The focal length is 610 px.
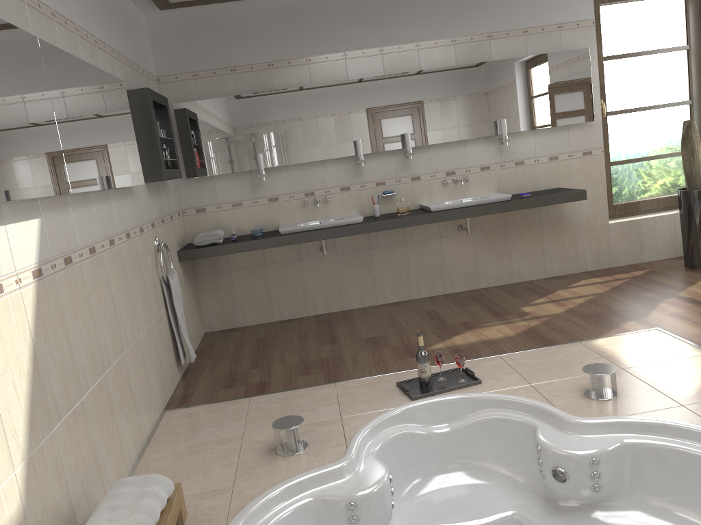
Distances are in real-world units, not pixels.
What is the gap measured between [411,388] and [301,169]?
2.38 m

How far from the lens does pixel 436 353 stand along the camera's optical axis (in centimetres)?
338

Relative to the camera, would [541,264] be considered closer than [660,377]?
No

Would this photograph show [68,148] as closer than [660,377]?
Yes

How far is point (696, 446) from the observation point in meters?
2.44

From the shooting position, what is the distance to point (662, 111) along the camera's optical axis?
5442 millimetres

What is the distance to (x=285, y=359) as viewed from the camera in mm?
4158

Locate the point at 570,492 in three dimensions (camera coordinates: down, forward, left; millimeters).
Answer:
(982, 2587, -938)

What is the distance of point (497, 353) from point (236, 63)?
305cm

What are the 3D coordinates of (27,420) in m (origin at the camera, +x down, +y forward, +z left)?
(0.51, 1.95, 1.04)

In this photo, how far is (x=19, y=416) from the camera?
190 centimetres

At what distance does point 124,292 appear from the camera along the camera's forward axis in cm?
316

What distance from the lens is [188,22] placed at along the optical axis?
4.79m

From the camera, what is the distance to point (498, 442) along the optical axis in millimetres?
3013

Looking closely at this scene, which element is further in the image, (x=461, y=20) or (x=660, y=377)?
(x=461, y=20)

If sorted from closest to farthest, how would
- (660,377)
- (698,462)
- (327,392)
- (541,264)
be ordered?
1. (698,462)
2. (660,377)
3. (327,392)
4. (541,264)

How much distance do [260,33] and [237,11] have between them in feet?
0.78

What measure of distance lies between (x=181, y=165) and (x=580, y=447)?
3.70 m

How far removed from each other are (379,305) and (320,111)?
67.4 inches

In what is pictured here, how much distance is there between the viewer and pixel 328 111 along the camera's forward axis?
16.1 feet

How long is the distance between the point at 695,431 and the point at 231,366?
9.19ft

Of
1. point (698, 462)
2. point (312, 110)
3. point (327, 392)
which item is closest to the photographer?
point (698, 462)

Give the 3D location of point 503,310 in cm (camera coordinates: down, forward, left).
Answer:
(36, 458, -116)
